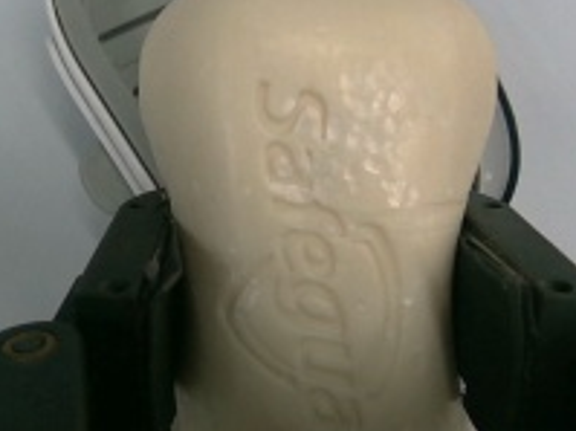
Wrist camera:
Q1. What's the range from the camera to the dish seen at 108,1?
A1. Approximately 15.3 cm.

Q2. Estimate, in the real 3D scene, the distance from the dish seen at 108,1 to point 10,322.
A2. approx 10.0 cm

Q3. How far away from the viewer does point 397,175 sit?
A3. Its depth is about 8.1 cm.

Q4. Estimate depth: point 400,293.
A4. Looks like 8.2 cm.

